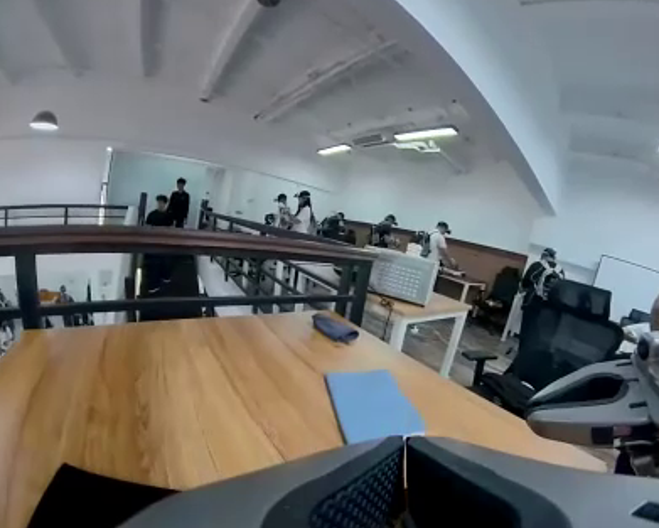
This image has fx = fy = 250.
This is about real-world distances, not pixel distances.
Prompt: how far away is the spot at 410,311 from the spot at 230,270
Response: Measured point to point, the spot at 230,270 and the spot at 410,311 are 2.99 m apart.

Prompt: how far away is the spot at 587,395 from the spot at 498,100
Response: Measured point to point, the spot at 498,100 and the spot at 587,395 are 2.04 m apart.

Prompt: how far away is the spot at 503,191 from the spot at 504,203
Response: Measured point to point, the spot at 504,203 and the spot at 503,191 are 0.22 m apart.

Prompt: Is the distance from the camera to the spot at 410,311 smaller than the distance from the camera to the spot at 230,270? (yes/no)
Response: Yes

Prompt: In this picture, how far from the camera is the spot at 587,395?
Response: The spot at 587,395 appears at a camera distance of 0.14 m.

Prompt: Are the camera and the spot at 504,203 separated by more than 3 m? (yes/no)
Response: Yes

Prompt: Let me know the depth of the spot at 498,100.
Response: The distance from the camera to the spot at 498,100 is 1.43 m.

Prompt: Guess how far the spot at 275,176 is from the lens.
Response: The camera is separated from the spot at 275,176 by 6.06 m.

